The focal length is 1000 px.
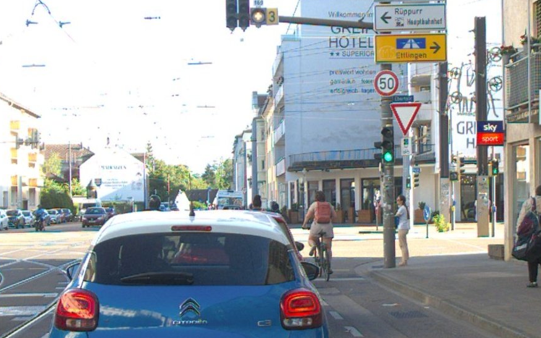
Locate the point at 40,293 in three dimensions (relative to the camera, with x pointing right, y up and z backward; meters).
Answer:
(-3.98, -2.06, -17.36)

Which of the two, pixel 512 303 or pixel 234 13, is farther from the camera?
pixel 234 13

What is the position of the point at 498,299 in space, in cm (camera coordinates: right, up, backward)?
(334, -183, -1449)

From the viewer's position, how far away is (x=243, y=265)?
5.65 m

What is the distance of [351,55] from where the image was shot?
74.5 meters

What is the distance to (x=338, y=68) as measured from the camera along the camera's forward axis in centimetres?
7442

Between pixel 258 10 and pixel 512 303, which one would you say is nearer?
pixel 512 303

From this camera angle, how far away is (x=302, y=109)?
244 ft

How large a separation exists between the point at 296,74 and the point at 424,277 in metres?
55.8

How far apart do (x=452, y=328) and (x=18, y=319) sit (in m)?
5.75

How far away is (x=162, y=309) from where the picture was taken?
5537mm

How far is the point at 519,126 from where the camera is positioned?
22225 millimetres

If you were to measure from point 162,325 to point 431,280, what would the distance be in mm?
13147

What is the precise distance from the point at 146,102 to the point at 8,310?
29783mm

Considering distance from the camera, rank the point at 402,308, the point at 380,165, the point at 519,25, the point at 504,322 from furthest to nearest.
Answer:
the point at 380,165 > the point at 519,25 > the point at 402,308 > the point at 504,322

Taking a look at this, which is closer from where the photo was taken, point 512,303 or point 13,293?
point 512,303

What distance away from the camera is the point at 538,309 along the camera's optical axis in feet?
42.3

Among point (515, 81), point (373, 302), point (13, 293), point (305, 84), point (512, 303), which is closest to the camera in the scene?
point (512, 303)

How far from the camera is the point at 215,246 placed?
5.80 m

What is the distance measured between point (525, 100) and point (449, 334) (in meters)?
9.39

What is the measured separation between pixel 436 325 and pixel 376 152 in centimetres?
6199

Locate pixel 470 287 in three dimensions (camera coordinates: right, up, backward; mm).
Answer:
(3336, -1880, -16523)

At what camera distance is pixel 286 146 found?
74.1 meters
